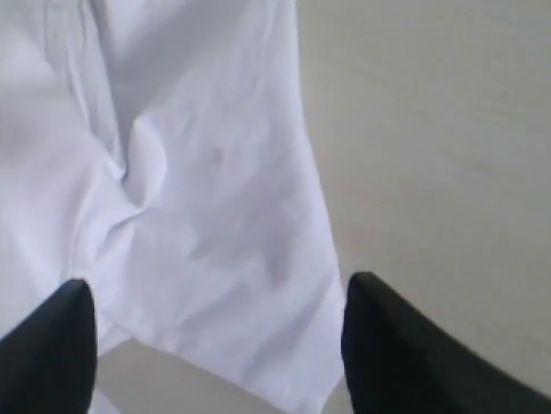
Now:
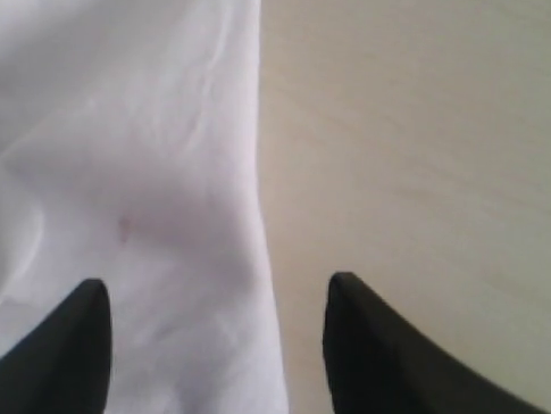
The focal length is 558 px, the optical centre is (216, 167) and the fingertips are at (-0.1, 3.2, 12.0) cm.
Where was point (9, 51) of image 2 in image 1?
[131, 50]
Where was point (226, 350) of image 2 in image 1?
[291, 225]
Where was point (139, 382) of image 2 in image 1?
[237, 252]
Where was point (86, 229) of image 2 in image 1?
[194, 159]
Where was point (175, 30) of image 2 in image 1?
[237, 22]
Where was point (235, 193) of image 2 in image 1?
[288, 125]
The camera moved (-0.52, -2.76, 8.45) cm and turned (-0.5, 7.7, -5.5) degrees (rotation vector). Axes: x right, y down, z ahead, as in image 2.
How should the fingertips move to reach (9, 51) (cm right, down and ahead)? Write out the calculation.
Match in image 1: (131, 50)
Lens distortion: small
Without the rotation = (131, 50) rotated by (0.5, -7.7, 5.5) degrees = (64, 30)
Parallax in x = 64 - 9 = 55 px
Pixels from centre = 64 - 216 = -152 px
Depth = (focal length * move right - pixels from centre * move ahead) / parallax = (558 * (-0.52) - (-152) * 8.45) / 55 = (-290.16 - (-1284.4)) / 55 = 994.24 / 55 = 18.1 cm
Right of the camera = (x - centre x) * depth / focal length = (9 - 216) * 18.1 / 558 = -6.7 cm
Down from the camera = (y - centre y) * depth / focal length = (51 - 167) * 18.1 / 558 = -3.8 cm
From the fingertips = (right, down, depth) - fingertips = (-6.7, -3.8, 18.1) - (-0.1, 3.2, 12.0) = (-6.6, -7.0, 6.1) cm
Would closing now pinch that exact spot? no
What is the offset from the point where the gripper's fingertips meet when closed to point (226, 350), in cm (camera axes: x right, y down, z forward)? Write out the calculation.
Match in image 1: (291, 225)
Lens distortion: small
Without the rotation = (291, 225) rotated by (0.5, -7.7, 5.5) degrees = (210, 223)
Parallax in y = 223 - 350 = -127 px
Pixels from centre = 223 - 167 = 56 px
Depth = (focal length * move down - pixels from centre * move ahead) / parallax = (558 * (-2.76) - 56 * 8.45) / (-127) = (-1540.08 - 473.2) / (-127) = -2013.28 / (-127) = 15.9 cm
Right of the camera = (x - centre x) * depth / focal length = (226 - 216) * 15.9 / 558 = 0.3 cm
Down from the camera = (y - centre y) * depth / focal length = (350 - 167) * 15.9 / 558 = 5.2 cm
From the fingertips = (right, down, depth) - fingertips = (0.3, 5.2, 15.9) - (-0.1, 3.2, 12.0) = (0.4, 2.0, 3.9) cm
Would closing now pinch that exact spot? no
